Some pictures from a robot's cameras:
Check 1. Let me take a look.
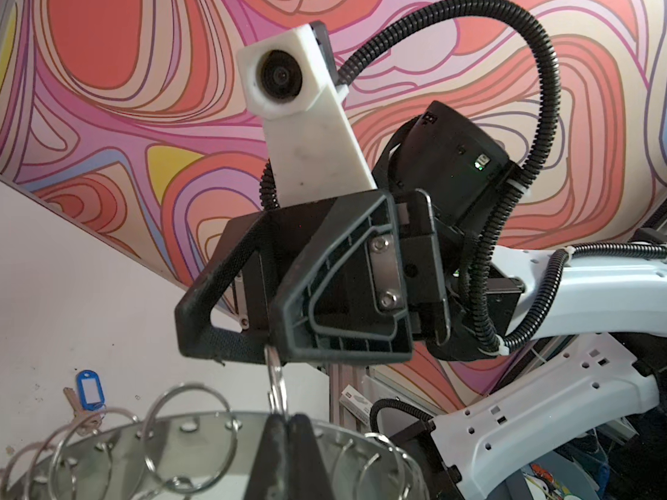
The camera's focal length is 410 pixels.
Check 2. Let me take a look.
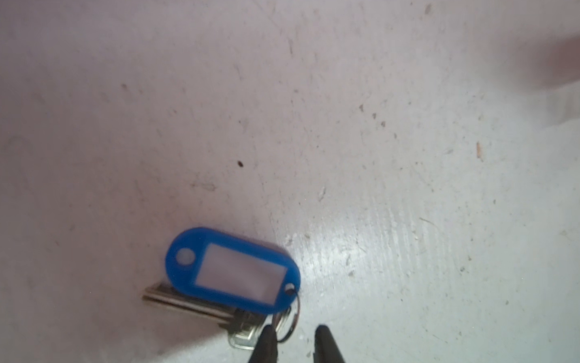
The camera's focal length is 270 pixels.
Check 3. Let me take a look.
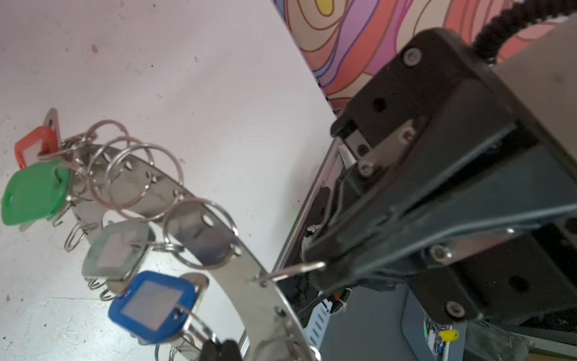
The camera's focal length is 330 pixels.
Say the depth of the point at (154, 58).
34.2 cm, roughly.
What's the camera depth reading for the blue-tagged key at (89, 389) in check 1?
Looks like 41.8 cm.
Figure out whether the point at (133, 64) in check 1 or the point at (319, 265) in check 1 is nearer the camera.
The point at (319, 265) in check 1 is closest.
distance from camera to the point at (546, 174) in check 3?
About 11.4 cm.
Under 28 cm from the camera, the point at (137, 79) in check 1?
No.
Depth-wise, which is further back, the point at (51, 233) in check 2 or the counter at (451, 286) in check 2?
The counter at (451, 286) in check 2, I'd say.
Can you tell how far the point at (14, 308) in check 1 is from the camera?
Depth: 43.1 cm.
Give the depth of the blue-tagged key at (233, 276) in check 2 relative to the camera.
Around 10.0 cm.
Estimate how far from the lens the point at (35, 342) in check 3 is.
22.1 cm, roughly.
